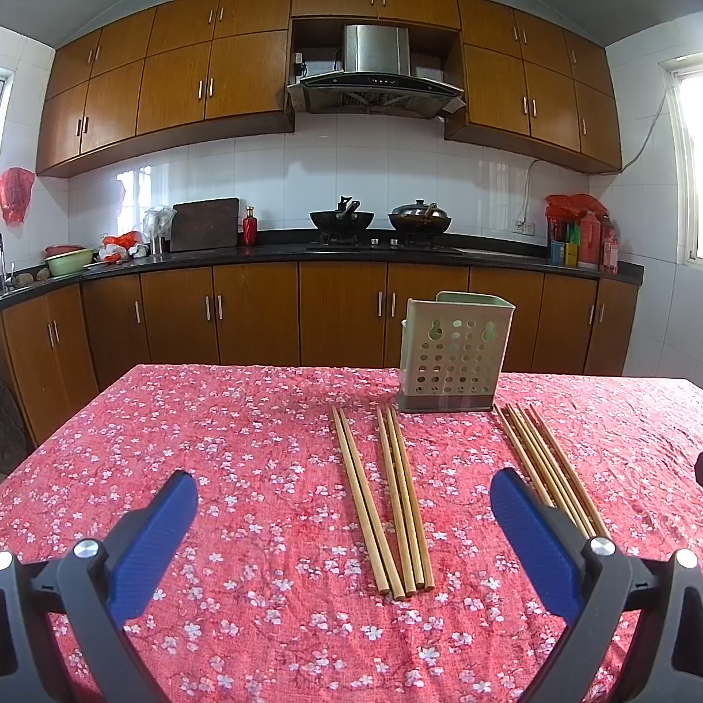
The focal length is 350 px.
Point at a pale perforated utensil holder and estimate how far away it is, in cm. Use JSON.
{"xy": [453, 339], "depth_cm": 40.1}
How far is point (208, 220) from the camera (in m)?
1.777
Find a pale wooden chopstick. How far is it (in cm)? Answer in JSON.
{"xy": [383, 432], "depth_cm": 38.9}
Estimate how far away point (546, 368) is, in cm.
167.6
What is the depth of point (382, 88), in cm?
125.9
